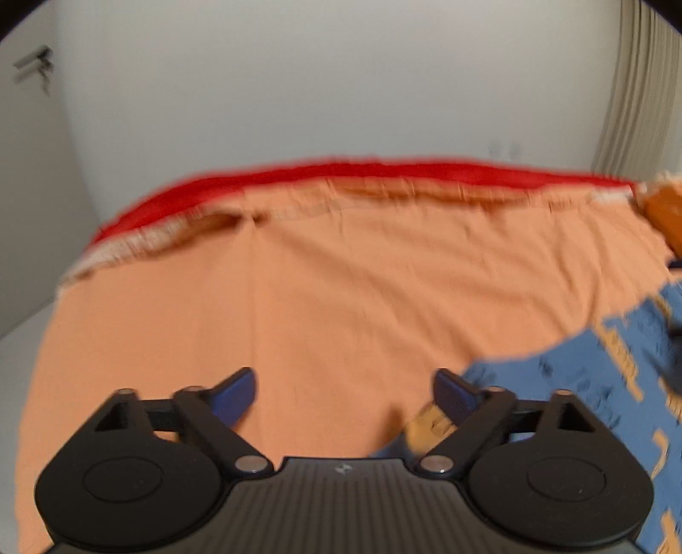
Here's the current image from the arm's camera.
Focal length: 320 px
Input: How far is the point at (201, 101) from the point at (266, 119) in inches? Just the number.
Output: 10.9
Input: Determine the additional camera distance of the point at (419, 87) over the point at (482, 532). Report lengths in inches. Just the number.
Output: 43.8
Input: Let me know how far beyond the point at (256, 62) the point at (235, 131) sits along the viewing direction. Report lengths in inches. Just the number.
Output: 6.6
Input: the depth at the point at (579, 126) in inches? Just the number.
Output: 58.6
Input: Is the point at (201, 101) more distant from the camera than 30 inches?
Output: Yes
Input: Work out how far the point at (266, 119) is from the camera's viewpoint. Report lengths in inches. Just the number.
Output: 42.9
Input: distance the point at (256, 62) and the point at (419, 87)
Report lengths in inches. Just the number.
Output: 27.4
